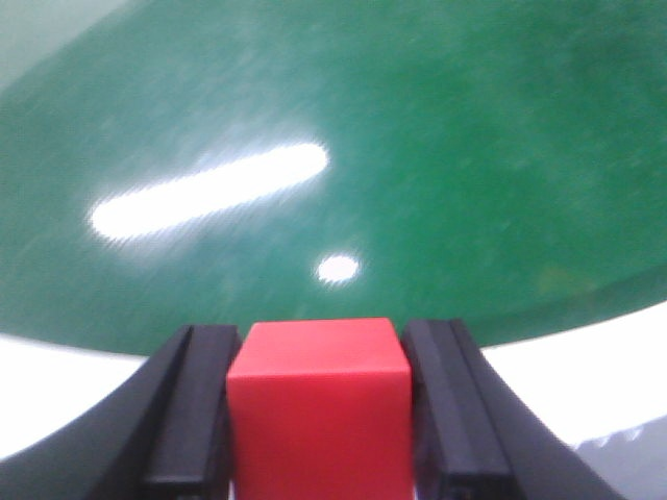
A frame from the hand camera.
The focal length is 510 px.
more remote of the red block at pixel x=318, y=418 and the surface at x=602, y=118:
the surface at x=602, y=118
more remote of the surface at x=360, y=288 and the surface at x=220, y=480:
the surface at x=360, y=288
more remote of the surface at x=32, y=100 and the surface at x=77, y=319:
the surface at x=32, y=100
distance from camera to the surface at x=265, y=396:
9.5 cm
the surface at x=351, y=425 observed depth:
9.7 cm
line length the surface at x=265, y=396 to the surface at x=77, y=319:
31.3 cm
